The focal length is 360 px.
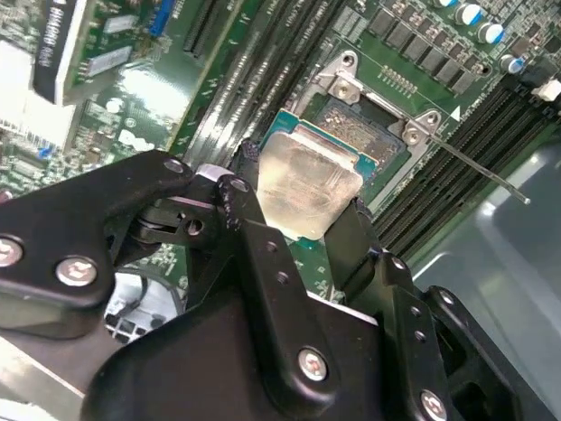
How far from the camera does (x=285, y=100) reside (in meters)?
0.186

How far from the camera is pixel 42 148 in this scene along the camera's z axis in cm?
20.4

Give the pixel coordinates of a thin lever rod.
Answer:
(481, 172)

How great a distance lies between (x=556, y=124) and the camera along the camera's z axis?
18.5cm

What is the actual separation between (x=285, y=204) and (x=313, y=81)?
72 mm

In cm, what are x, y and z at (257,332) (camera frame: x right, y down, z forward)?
(-0.4, 2.3, 6.8)

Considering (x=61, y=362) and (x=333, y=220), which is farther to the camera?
(x=333, y=220)

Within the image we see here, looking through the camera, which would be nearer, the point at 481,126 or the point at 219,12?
the point at 219,12

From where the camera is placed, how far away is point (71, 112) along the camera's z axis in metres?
0.184

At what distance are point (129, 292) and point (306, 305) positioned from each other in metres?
0.246

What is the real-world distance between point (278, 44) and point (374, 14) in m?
0.046

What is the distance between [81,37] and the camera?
0.360ft

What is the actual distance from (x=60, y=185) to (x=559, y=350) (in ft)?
0.621

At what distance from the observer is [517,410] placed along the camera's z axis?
0.080 metres

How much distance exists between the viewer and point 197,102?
0.163 meters

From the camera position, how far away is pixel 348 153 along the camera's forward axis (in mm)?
142

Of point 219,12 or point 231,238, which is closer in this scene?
point 231,238

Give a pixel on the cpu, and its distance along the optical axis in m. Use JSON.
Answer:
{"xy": [306, 181], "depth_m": 0.144}

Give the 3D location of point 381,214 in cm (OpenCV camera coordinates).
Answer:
(6.3, 0.3, 22.3)
